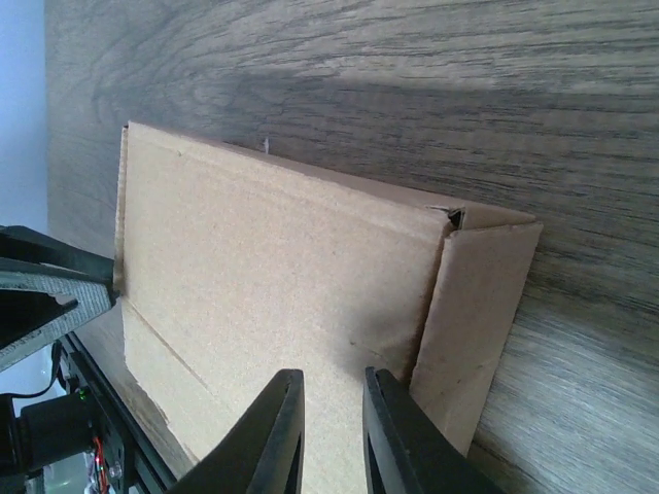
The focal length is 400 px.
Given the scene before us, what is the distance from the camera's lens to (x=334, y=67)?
169 mm

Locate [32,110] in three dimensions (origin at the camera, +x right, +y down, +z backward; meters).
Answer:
(-0.427, -0.197, -0.575)

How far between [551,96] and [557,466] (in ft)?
0.35

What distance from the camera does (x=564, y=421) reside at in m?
0.11

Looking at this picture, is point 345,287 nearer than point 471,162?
Yes

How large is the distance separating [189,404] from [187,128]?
0.17m

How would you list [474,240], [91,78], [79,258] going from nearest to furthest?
[474,240]
[79,258]
[91,78]

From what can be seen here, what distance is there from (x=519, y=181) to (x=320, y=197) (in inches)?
2.41

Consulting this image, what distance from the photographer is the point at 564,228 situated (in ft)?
0.37

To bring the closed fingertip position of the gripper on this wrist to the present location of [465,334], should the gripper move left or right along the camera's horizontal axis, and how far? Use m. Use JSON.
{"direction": "right", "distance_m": 0.033}

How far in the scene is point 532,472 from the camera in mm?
122

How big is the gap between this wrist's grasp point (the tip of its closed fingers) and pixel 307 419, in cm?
2.9

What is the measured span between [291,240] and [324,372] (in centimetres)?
3.7

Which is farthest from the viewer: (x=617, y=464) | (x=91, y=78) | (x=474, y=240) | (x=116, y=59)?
(x=91, y=78)

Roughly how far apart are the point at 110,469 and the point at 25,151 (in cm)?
46.8

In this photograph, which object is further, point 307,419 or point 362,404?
point 307,419

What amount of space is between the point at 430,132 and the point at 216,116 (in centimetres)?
14.5

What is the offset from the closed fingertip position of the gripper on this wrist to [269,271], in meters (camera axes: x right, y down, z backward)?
(-0.019, -0.027, -0.026)

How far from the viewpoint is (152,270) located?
181mm

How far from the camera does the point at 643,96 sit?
0.10m

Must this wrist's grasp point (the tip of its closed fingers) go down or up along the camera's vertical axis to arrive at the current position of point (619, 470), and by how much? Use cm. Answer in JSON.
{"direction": "down", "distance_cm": 2.5}

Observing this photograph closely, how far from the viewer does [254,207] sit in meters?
0.12

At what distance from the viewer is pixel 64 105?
0.47 meters

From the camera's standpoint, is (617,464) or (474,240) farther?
(617,464)

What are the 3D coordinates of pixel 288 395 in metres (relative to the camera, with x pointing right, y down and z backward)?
(-0.007, 0.029, -0.077)

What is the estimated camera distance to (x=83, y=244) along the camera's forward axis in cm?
45.1

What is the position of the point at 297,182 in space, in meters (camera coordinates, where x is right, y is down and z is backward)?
(-0.008, -0.018, -0.111)
